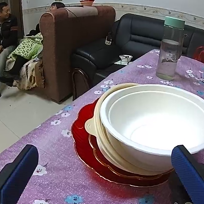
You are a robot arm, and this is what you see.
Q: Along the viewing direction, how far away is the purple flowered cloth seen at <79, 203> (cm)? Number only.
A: 18.2
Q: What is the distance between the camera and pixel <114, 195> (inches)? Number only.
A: 7.7
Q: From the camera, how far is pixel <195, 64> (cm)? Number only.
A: 63.2
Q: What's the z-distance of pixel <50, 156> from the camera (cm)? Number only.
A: 24.3
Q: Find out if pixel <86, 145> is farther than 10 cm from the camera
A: Yes.
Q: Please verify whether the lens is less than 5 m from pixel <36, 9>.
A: Yes.
